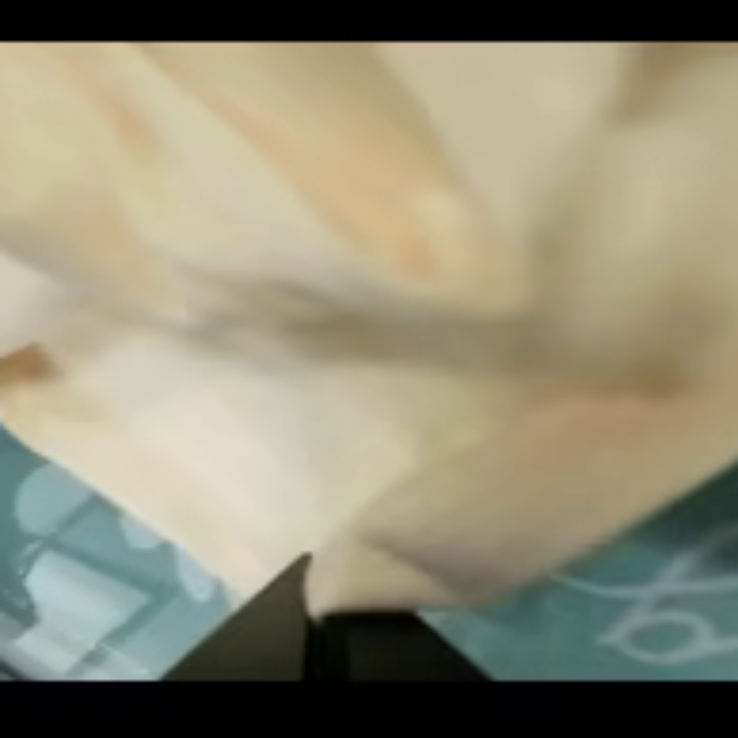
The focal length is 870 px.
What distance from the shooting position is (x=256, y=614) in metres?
0.153

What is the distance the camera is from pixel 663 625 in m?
0.152

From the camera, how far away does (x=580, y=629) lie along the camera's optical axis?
16.5cm

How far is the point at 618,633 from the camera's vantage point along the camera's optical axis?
0.523ft

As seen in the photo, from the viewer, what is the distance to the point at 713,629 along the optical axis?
0.479 ft

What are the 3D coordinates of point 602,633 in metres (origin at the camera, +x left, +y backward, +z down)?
(-0.043, -0.162, 0.049)

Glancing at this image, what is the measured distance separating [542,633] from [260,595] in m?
0.056

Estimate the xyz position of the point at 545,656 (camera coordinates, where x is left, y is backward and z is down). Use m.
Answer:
(-0.035, -0.175, 0.058)

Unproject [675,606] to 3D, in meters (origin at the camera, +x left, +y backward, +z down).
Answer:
(-0.051, -0.148, 0.040)

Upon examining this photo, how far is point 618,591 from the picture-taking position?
0.154 m

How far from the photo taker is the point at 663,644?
15.5 centimetres

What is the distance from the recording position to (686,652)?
152 mm

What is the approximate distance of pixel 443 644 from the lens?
0.144 metres

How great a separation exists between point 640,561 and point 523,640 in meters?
0.040
